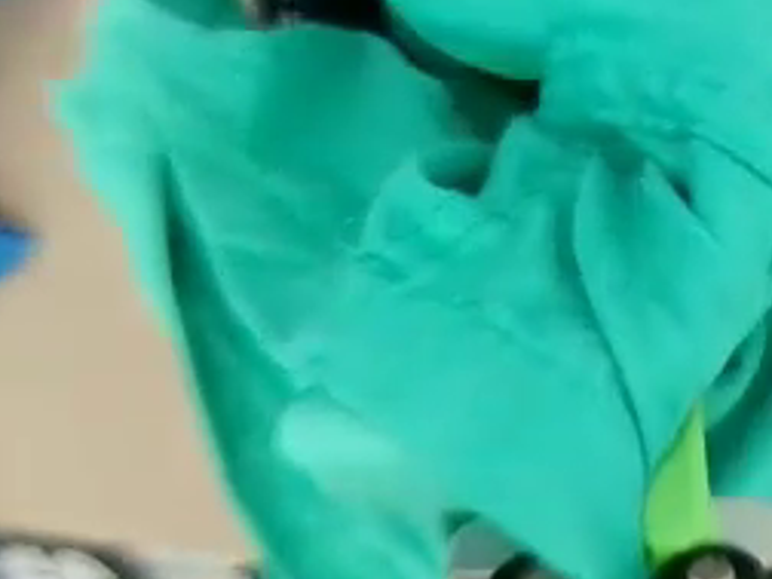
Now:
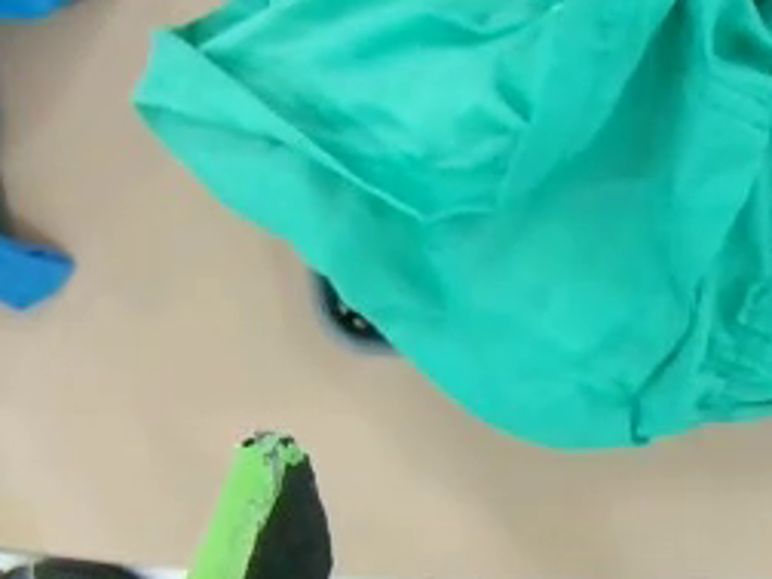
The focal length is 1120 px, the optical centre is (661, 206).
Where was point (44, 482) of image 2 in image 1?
[7, 459]
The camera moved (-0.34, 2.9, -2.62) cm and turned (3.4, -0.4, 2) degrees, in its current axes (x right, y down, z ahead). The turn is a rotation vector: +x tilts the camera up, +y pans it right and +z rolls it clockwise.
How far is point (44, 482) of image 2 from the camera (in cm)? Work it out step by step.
In image 1: (7, 459)
Lens distortion: too large to triangulate
Depth: about 57.6 cm
